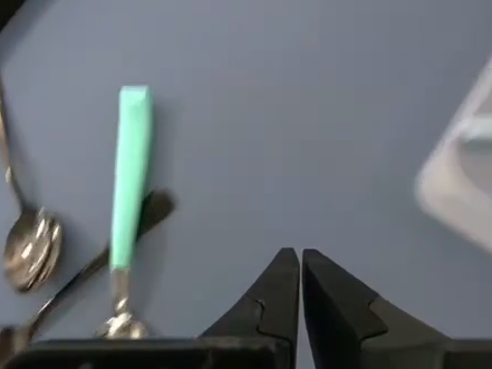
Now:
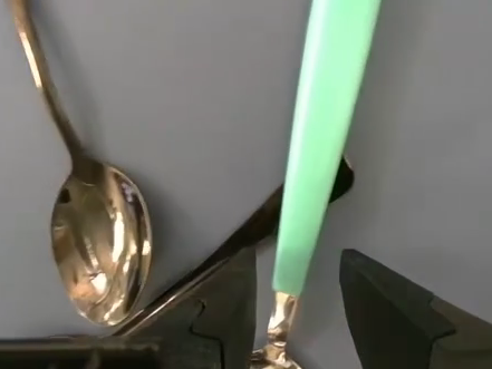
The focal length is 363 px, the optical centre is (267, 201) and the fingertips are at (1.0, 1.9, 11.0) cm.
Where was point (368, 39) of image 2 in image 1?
[149, 132]
